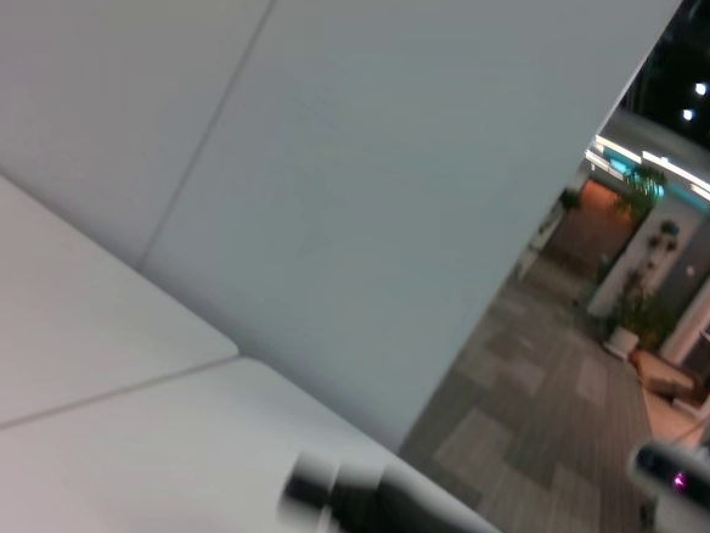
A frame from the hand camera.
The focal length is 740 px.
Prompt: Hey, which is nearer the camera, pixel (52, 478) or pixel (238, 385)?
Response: pixel (52, 478)

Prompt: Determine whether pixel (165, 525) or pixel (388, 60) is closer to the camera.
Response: pixel (165, 525)

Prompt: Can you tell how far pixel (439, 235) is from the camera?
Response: approximately 77.1 cm

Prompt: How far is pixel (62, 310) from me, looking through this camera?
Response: approximately 69.8 cm

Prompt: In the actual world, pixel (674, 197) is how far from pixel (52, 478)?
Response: approximately 664.0 cm

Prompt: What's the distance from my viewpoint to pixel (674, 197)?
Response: approximately 640.0 cm

